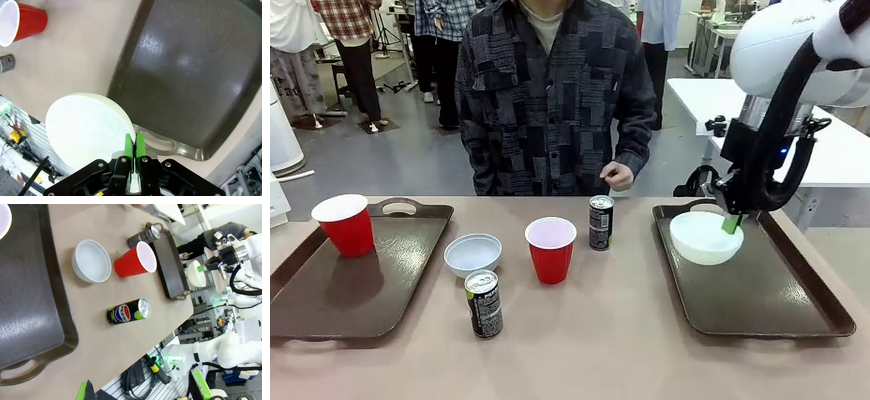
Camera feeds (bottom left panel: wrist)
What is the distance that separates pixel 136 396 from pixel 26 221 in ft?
2.527

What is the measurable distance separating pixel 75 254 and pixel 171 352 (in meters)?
0.810

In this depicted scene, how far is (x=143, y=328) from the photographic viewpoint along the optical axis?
0.630 m

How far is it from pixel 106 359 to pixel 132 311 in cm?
15.5

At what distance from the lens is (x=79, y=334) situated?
424mm

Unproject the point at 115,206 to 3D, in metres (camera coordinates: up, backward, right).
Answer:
(0.397, -0.677, -0.063)

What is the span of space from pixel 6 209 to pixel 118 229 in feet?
1.582

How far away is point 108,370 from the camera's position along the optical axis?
46.3 centimetres

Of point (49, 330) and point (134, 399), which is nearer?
point (49, 330)

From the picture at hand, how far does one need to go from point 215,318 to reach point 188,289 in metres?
1.936

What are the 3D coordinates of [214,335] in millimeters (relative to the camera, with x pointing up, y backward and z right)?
(-545, -2771, 1395)

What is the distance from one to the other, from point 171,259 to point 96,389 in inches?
29.11

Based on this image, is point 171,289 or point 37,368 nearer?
point 37,368

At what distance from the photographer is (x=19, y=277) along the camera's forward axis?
324mm

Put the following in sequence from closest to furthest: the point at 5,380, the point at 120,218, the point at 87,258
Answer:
the point at 5,380 → the point at 87,258 → the point at 120,218

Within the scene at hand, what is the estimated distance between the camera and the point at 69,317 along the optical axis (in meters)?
0.384

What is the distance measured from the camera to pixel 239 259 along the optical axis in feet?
1.927

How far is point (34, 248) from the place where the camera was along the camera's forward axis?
1.200 feet

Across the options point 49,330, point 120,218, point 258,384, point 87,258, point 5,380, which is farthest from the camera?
point 258,384

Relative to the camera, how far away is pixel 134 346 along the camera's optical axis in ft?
1.875

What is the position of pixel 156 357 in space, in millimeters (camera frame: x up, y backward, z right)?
(-286, -902, 133)

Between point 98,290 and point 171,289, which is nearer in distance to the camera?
point 98,290

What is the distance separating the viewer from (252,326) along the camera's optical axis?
103.18 inches
